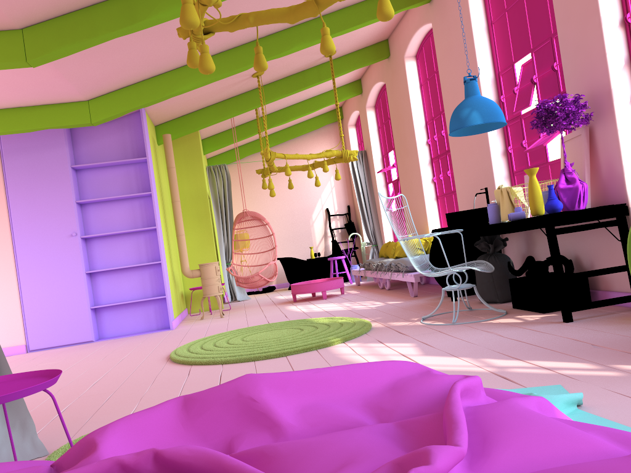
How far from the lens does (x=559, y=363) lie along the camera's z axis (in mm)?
2959

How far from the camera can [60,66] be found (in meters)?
5.39

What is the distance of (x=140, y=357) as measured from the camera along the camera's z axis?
5.31m

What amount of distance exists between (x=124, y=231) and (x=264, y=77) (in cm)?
319

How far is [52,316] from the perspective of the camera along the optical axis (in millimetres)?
7084

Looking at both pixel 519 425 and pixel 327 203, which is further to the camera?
pixel 327 203

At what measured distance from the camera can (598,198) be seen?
4.52 meters

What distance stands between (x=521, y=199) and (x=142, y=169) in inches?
196

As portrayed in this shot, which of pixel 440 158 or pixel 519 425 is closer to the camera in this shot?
pixel 519 425

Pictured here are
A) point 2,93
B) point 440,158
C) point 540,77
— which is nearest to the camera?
point 540,77

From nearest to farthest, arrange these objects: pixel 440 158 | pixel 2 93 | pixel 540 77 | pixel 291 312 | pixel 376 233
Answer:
pixel 540 77 < pixel 2 93 < pixel 291 312 < pixel 440 158 < pixel 376 233

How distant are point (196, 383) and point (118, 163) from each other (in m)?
4.55

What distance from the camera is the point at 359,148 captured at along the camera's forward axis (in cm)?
1286

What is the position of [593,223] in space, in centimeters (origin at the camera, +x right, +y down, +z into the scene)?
(211, -14, 415)

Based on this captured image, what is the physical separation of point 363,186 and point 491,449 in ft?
34.4

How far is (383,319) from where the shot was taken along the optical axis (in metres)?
5.54

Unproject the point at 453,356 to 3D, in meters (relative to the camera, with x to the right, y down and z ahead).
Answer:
(0.88, 0.72, 3.48)

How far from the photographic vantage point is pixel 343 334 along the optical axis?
462 cm

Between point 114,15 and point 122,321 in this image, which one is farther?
point 122,321

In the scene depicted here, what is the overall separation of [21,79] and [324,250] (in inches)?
333

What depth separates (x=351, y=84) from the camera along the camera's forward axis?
11.1 metres

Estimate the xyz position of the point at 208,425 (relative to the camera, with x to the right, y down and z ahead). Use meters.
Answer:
(-0.26, 0.44, 1.32)

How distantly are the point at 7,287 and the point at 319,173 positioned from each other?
773 centimetres
